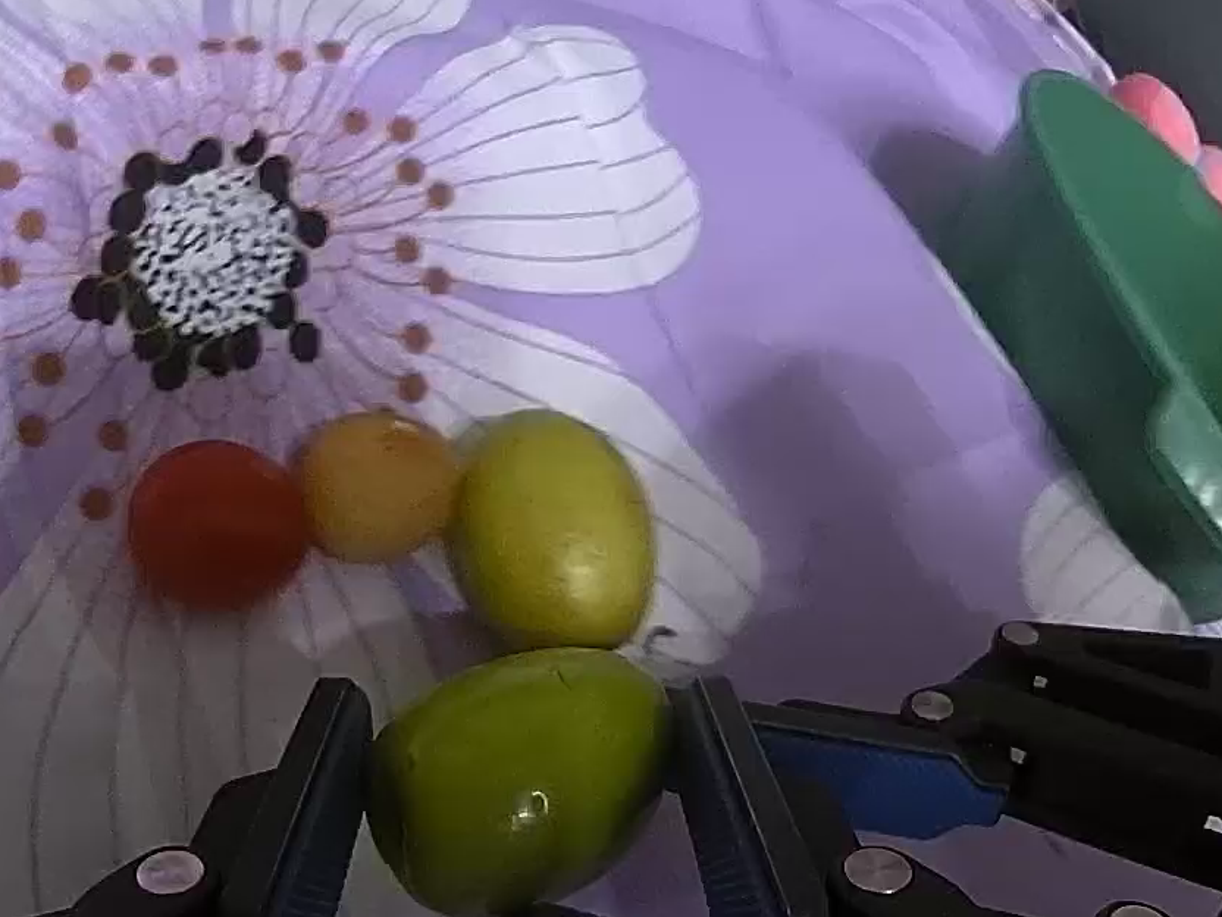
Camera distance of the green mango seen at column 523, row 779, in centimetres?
Roughly 10.2 cm.
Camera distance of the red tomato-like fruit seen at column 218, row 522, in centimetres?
Roughly 12.9 cm.
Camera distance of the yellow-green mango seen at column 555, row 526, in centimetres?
Roughly 14.3 cm.
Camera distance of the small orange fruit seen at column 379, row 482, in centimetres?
Roughly 14.3 cm.
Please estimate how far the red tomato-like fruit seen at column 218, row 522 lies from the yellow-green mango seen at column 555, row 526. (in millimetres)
It comes to 52 mm.
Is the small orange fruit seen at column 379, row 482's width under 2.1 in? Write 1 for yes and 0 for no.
1
